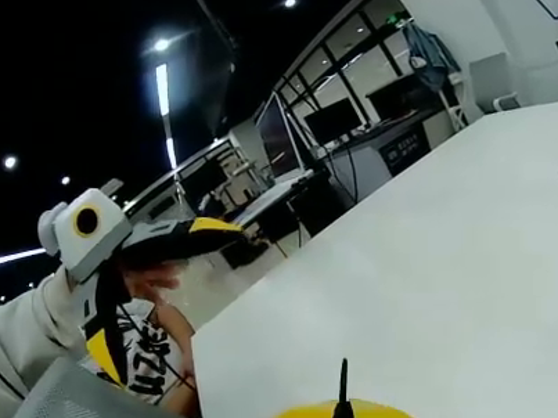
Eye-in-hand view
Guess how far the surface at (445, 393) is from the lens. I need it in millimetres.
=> Its depth is about 145 millimetres.
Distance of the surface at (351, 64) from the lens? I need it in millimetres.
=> Somewhere near 3823 millimetres.
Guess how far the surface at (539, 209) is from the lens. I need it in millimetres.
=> Depth: 246 millimetres.
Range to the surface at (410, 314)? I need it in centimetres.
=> It's about 24.2 centimetres away.
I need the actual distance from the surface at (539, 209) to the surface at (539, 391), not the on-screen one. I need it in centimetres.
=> Looks like 24.2 centimetres.
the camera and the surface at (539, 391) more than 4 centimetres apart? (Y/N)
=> Y
